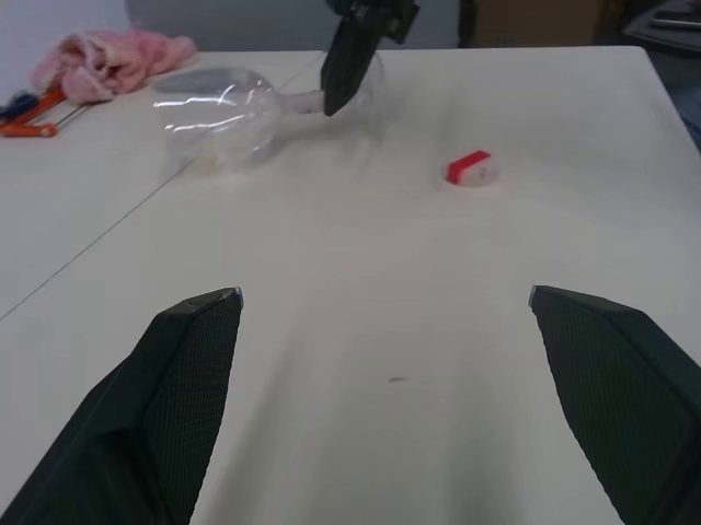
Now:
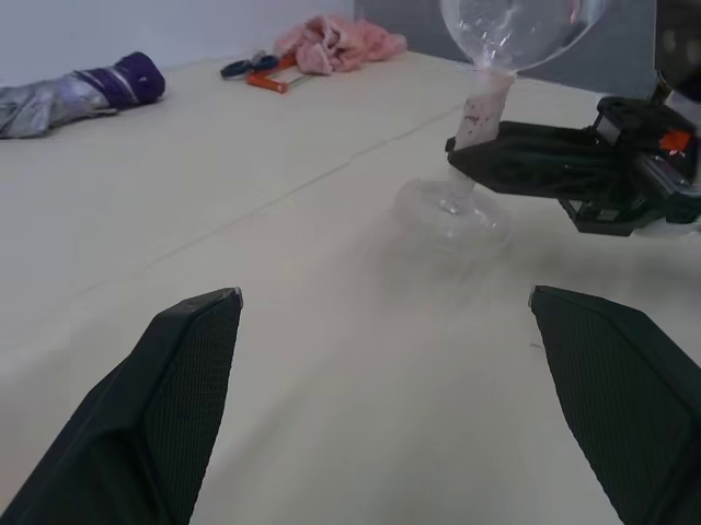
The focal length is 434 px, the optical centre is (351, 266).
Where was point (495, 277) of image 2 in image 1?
[332, 294]
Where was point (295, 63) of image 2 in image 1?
[63, 97]
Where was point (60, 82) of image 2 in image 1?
out of view
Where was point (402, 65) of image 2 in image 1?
[195, 69]
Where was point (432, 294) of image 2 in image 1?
[259, 347]
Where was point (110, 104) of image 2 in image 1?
out of view
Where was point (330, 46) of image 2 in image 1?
[98, 67]
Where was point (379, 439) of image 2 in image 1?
out of view
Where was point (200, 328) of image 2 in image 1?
on the gripper
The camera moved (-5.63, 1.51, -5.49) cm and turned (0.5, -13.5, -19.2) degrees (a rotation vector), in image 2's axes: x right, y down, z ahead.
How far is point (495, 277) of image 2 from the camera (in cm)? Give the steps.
Match in image 1: (332, 294)
Lens distortion: small
Without the rotation = (332, 294) rotated by (-0.5, 13.5, 19.2) degrees = (424, 307)
Shift in x = 424 − 495 = -71 px
Pixels from centre = 424 − 351 = 73 px
Depth = (focal length × move right − pixels from centre × move ahead) ÷ shift = (434 × (-5.63) − 73 × (-5.49)) ÷ (-71) = (-2443.42 − (-400.77)) ÷ (-71) = -2042.65 ÷ (-71) = 28.8 cm
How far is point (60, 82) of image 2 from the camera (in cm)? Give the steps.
Match in image 1: out of view, so can't triangulate
Depth ≈ 46.1 cm
